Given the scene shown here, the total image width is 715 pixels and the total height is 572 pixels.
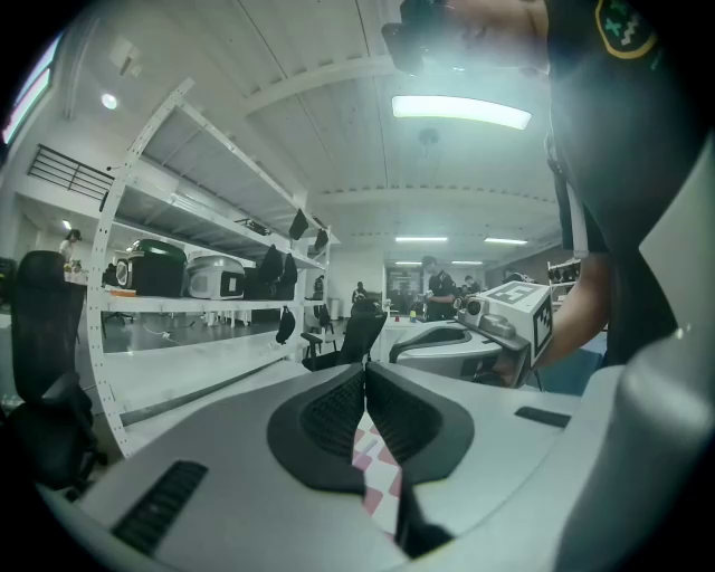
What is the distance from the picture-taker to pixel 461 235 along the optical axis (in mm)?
4160

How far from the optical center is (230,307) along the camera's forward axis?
75.6cm

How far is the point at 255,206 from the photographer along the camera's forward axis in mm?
1288

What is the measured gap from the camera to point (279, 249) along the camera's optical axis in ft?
3.762

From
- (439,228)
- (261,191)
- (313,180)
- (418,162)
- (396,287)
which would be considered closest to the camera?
(261,191)

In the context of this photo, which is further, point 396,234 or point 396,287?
point 396,287

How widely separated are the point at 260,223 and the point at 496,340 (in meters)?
2.150

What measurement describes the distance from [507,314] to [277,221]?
1971mm

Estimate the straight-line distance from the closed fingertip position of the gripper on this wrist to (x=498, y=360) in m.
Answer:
0.135

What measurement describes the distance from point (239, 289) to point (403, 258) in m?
4.791

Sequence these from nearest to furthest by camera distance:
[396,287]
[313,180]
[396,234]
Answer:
[313,180]
[396,234]
[396,287]

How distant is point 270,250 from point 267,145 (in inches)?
56.06

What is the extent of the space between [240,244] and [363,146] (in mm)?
1815

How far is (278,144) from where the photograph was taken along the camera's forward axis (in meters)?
1.557

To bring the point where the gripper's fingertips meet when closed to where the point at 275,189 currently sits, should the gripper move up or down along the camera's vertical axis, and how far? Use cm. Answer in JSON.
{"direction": "up", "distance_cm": 74.3}

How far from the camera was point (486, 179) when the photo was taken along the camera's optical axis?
77.69 inches

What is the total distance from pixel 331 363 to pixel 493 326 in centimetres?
165.4

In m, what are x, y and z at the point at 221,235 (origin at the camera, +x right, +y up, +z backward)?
(-0.874, 0.315, -0.877)

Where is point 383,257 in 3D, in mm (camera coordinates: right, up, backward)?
(763, 843, -5162)

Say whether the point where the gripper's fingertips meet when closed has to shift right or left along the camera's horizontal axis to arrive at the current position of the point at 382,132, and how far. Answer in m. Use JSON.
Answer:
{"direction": "right", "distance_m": 0.255}

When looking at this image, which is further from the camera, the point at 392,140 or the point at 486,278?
the point at 486,278

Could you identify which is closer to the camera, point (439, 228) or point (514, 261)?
point (439, 228)

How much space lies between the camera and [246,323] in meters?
3.346

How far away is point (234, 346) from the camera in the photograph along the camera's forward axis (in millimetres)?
1104

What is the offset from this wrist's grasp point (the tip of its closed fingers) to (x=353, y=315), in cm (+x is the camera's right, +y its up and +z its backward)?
(-5.1, -18.4, -115.9)

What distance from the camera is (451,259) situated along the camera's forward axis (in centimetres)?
511.5

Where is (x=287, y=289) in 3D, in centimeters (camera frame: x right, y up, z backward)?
(-63.9, -4.8, -143.9)
